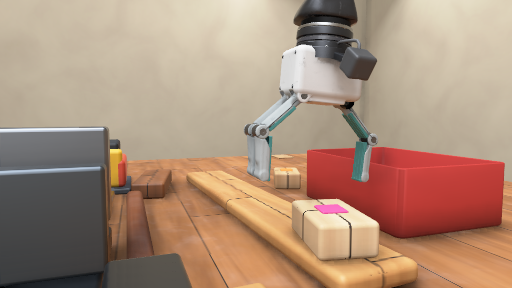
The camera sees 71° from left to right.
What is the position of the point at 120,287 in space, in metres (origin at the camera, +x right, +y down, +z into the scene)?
(-0.084, 0.088, 0.222)

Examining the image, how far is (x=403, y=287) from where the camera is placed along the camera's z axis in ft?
1.07

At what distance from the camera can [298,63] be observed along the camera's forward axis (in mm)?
379

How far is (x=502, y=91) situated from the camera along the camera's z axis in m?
1.93

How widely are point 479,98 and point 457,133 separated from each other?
0.25 meters

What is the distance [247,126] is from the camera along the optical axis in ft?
1.32

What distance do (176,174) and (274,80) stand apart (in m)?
1.98

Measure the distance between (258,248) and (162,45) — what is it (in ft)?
7.70

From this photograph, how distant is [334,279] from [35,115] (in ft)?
8.21

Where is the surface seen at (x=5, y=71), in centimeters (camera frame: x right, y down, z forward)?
(-155.3, -45.0, 223.6)

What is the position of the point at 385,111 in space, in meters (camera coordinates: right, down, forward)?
(1.017, -0.255, 2.831)

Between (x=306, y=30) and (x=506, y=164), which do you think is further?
(x=506, y=164)

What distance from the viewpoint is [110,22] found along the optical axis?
2.41m

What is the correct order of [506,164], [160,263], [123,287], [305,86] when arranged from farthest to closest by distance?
1. [506,164]
2. [305,86]
3. [160,263]
4. [123,287]

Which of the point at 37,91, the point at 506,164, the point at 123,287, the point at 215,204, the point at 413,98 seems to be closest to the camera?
the point at 123,287

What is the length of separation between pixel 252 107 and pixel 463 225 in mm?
2345

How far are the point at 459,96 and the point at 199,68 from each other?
1.72 meters

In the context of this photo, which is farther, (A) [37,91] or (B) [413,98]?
(B) [413,98]

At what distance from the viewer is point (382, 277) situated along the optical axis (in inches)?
12.36

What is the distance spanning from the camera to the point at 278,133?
9.371ft

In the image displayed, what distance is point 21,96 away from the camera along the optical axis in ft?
7.46

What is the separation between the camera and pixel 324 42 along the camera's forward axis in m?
0.38

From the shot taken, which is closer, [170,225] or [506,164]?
[170,225]
